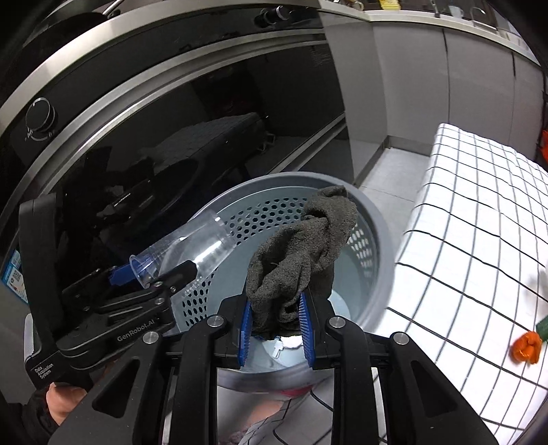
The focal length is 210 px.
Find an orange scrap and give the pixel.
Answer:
(525, 347)

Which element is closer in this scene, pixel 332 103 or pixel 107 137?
pixel 107 137

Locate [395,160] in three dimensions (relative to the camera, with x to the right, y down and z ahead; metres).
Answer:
(0.619, -0.377, 0.917)

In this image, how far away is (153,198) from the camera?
28.7 cm

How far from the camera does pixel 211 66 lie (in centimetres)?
24.9

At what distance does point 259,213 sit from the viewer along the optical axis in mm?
323

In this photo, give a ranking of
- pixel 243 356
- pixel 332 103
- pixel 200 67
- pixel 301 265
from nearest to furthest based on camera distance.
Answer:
pixel 243 356, pixel 301 265, pixel 200 67, pixel 332 103

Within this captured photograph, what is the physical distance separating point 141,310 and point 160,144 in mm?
254

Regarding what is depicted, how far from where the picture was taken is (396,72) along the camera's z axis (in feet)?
2.094

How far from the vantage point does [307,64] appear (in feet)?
1.265

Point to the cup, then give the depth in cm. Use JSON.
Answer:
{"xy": [188, 250], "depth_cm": 18.0}

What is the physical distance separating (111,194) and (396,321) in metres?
0.369

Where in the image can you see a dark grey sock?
(304, 253)

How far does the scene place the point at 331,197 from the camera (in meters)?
0.127

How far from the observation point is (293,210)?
0.311 m

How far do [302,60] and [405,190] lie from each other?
0.682 metres

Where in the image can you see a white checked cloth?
(479, 240)

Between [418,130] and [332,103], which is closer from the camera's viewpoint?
[332,103]

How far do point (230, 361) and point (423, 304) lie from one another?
16.1 cm

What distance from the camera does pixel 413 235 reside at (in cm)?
18.5

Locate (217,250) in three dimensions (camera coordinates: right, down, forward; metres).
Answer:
(-0.053, 0.015, 0.189)
